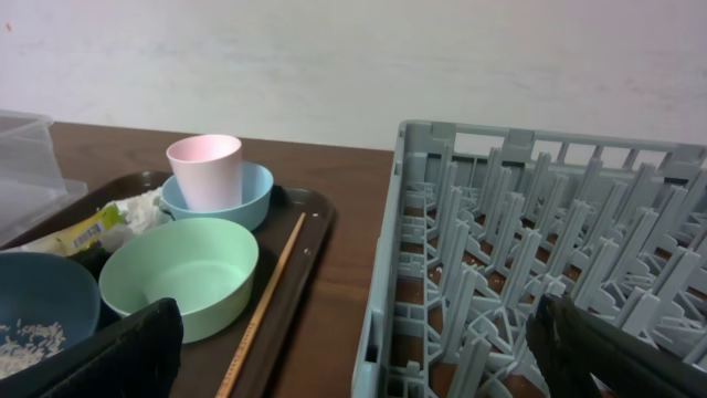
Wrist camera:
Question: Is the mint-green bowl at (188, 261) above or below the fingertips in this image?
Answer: above

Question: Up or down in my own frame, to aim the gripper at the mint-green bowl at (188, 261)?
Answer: down

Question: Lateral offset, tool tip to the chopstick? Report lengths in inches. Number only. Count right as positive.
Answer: -3.2

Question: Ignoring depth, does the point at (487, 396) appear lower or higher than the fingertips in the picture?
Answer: lower

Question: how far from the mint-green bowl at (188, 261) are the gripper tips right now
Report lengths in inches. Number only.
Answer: 11.4

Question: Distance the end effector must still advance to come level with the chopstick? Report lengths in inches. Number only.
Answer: 5.0

